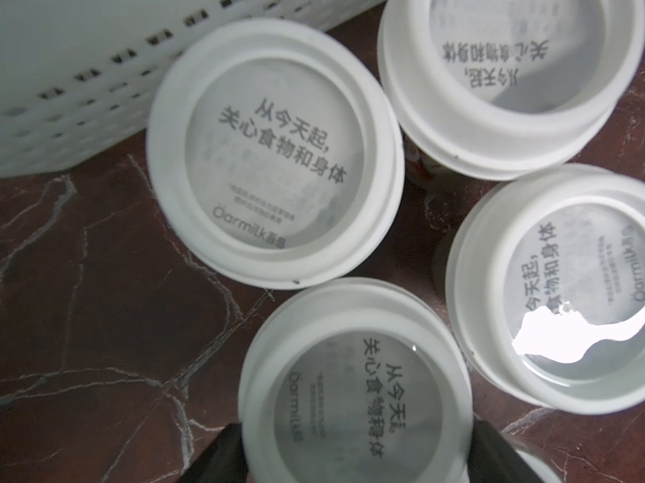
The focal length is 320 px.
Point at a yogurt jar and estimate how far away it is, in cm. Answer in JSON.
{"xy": [275, 149], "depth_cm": 9.5}
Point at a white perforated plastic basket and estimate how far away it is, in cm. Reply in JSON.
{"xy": [28, 111], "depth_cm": 8.2}
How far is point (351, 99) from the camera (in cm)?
8.7
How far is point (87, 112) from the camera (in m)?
0.102
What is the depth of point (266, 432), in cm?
9.0
